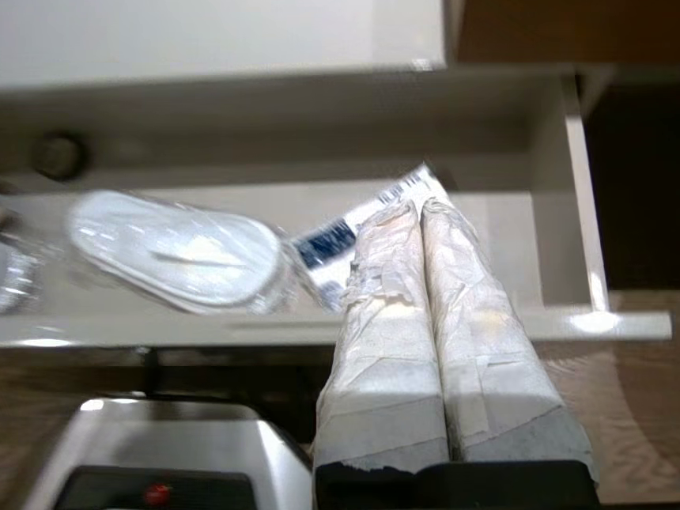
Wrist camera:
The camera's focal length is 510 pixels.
**Question:** Which of the tissue pack at 341,238 and the spot at pixel 568,51 is at the greater distance from the camera?
**Answer:** tissue pack at 341,238

**Question:** What distance is the spot at pixel 325,206 from the camera at in centimeters? Digits only.
**Answer:** 61.8

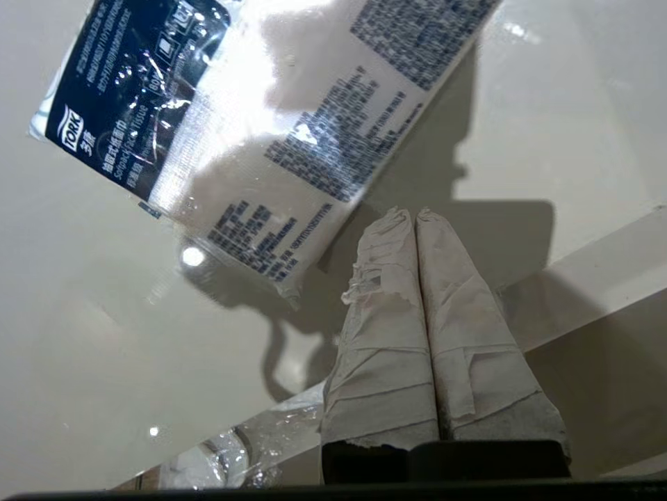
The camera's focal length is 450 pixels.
**Question:** Which of the spot at pixel 45,447 and the white tissue pack at 254,131 is at the greater distance from the camera?
**Answer:** spot at pixel 45,447

**Question:** What distance is the spot at pixel 101,24 from the camera at in centimeters? Digits only.
**Answer:** 13.2

